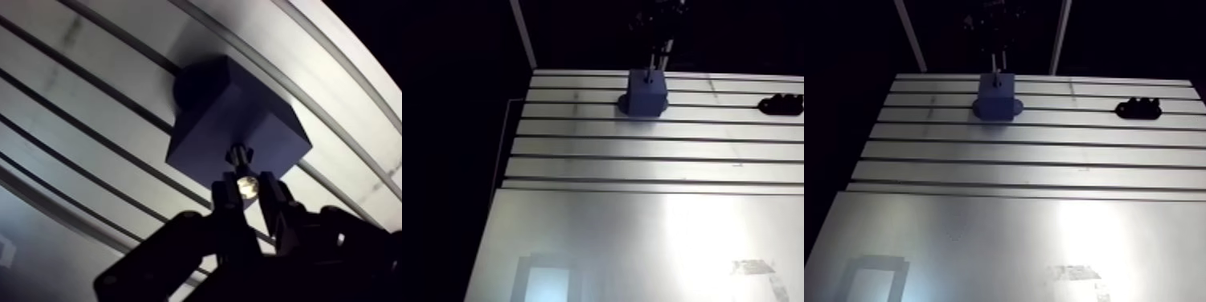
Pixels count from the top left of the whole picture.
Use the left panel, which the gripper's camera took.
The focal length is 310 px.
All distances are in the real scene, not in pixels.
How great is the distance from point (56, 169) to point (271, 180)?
0.248 meters

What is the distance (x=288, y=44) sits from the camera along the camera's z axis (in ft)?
0.773

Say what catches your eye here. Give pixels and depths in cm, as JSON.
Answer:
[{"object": "blue block", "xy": [232, 120], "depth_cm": 19.6}]

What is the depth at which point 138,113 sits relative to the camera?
0.912ft

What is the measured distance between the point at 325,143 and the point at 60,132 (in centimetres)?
26.3

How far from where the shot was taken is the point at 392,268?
9.6 centimetres

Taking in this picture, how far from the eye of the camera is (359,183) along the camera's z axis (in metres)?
0.305

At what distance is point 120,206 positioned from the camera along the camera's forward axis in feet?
1.100

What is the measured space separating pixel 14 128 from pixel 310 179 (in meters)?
0.321

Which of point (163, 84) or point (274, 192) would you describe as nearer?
point (274, 192)

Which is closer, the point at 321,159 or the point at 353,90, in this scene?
the point at 353,90

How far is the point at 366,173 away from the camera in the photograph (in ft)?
0.978

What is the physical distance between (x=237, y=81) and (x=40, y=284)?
1.509ft

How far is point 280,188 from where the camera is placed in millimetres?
155

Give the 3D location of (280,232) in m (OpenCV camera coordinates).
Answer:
(0.037, 0.037, 0.136)

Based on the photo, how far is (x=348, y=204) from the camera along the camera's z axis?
0.326 meters

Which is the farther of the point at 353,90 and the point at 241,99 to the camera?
the point at 353,90

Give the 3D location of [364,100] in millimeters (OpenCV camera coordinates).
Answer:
(152, -47, 256)
